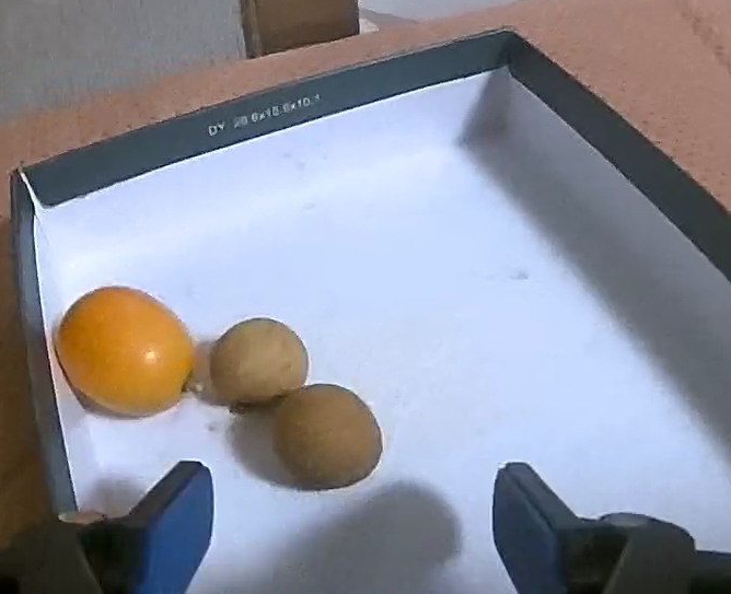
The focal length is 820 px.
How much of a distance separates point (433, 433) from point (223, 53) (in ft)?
0.89

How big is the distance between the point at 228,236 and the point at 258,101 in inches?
1.74

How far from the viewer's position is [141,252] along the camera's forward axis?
0.832 ft

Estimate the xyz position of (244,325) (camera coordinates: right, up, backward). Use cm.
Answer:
(-3.1, -0.7, -20.6)

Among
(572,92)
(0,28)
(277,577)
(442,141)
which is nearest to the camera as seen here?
(277,577)

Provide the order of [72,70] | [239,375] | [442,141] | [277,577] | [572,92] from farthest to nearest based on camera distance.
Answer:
[72,70] > [442,141] > [572,92] > [239,375] > [277,577]

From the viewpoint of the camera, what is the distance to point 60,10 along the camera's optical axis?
35.8 cm

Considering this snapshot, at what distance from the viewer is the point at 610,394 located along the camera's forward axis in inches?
8.20

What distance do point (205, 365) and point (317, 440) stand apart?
0.174 feet

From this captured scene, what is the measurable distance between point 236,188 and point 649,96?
0.17 m

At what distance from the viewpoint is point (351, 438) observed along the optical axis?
0.18 meters

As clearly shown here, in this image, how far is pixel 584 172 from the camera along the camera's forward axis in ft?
0.81

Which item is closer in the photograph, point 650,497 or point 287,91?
point 650,497

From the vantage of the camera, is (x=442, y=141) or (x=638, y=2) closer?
(x=442, y=141)

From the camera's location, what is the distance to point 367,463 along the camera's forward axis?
18.7cm

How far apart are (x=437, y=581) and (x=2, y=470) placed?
11.8cm

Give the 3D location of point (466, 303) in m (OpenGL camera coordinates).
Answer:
(0.029, -0.002, -0.235)

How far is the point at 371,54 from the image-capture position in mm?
347

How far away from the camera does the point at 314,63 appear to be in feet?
1.14

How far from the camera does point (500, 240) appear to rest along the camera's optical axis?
25.2cm

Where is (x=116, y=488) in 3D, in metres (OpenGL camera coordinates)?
(-0.062, -0.048, -0.195)

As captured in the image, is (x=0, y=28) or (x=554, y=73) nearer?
(x=554, y=73)

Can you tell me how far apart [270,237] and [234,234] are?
1.2 cm
